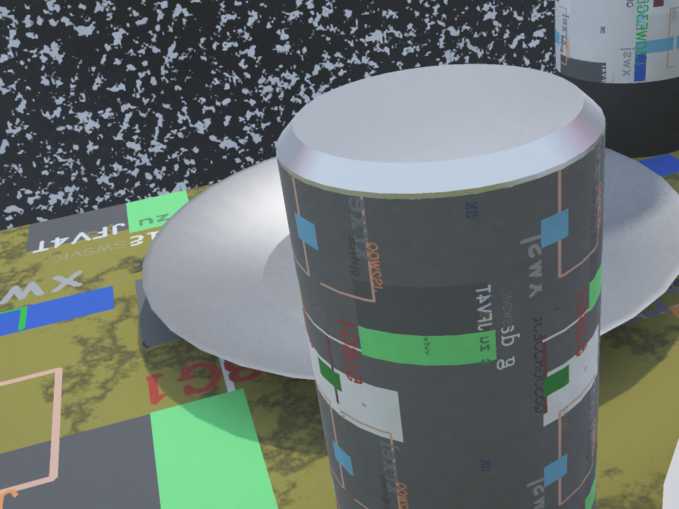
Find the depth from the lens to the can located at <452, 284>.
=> 150 millimetres
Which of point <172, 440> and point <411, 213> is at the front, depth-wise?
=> Point <411, 213>
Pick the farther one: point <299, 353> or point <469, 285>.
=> Point <299, 353>
